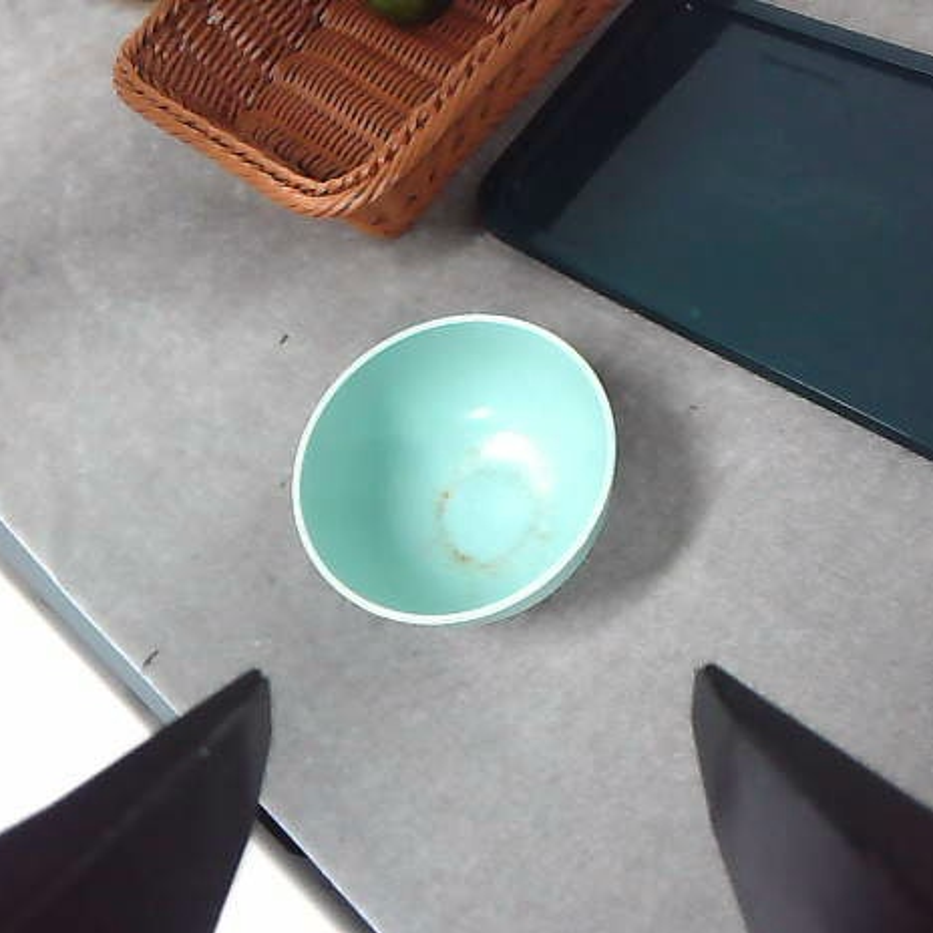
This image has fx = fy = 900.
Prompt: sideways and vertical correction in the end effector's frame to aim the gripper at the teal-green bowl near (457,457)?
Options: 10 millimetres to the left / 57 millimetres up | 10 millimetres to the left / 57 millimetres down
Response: 10 millimetres to the left / 57 millimetres down

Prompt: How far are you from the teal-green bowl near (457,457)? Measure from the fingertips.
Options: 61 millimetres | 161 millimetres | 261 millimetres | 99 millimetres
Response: 261 millimetres

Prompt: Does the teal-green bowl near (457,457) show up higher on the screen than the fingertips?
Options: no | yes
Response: yes

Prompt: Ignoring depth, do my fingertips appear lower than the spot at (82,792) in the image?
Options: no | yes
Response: no

